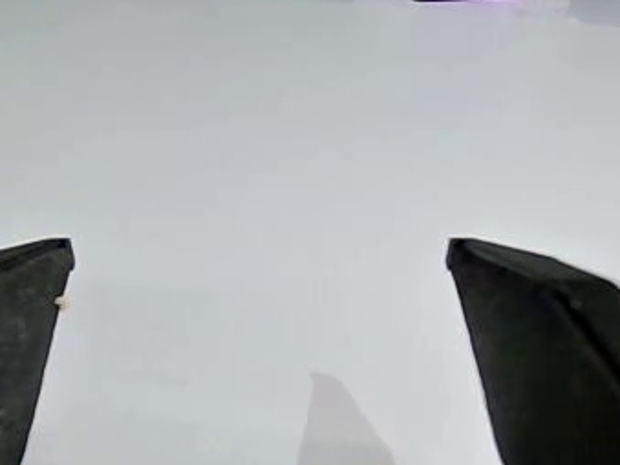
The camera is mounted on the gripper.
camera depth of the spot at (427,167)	199 mm
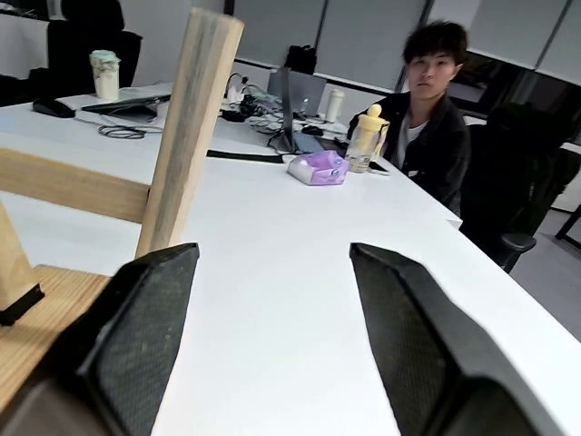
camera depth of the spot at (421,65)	909 mm
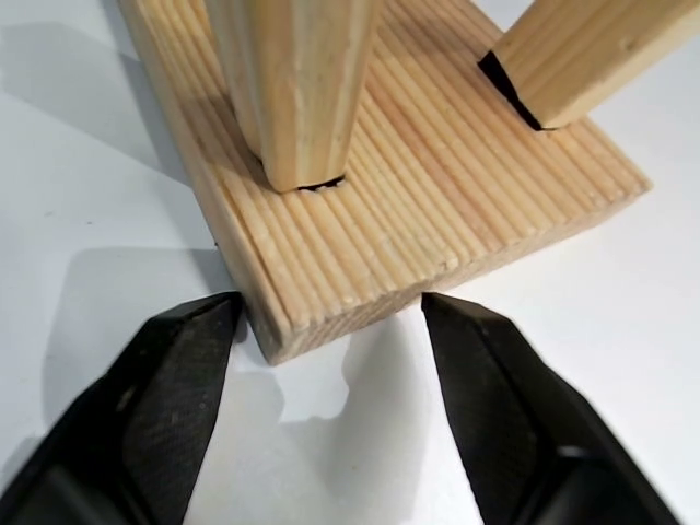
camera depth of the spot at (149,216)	113 mm
